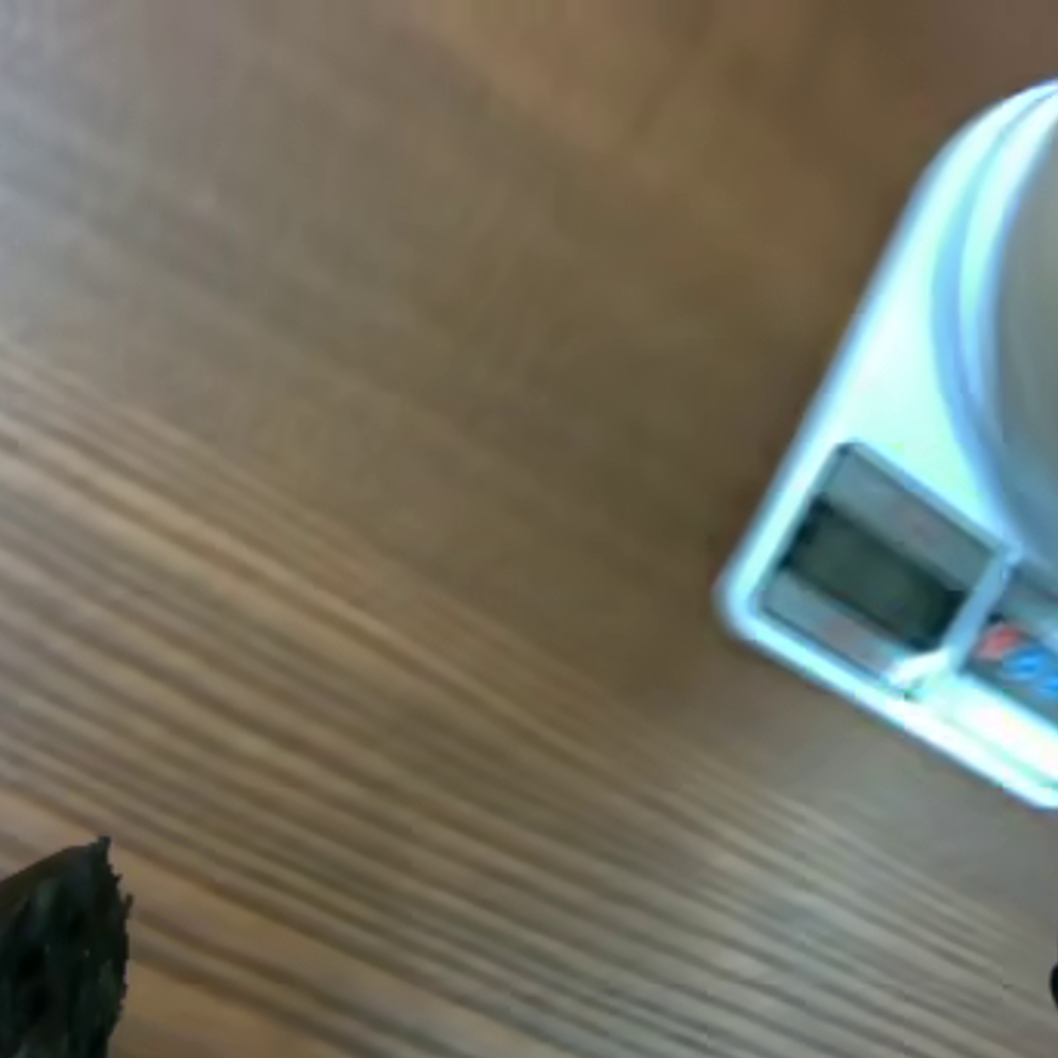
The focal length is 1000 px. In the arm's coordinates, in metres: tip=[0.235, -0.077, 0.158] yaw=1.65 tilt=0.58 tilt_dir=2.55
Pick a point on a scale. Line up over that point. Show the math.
Scale: at (933, 582)
Where the gripper would land: (352, 676)
Offset right in the picture: about 0.166 m
Offset up in the picture: about 0.025 m
Picture right, in the arm's axes = (cos(yaw), sin(yaw)) = (cos(1.65), sin(1.65)) = (-0.079, 0.997)
Picture up, in the arm's axes = (-sin(yaw), cos(yaw)) = (-0.997, -0.079)
Move = offset right * picture right + offset up * picture up = 0.166 * (-0.079, 0.997) + 0.025 * (-0.997, -0.079) = (-0.038, 0.164) m
New position = tip + move = (0.235, -0.077) + (-0.038, 0.164) = (0.197, 0.087) m
Length of the move = sqrt((-0.038)^2 + 0.164^2) = 0.168 m
Lined up already (within 0.02 m)? 0.168 >= 0.02, so no
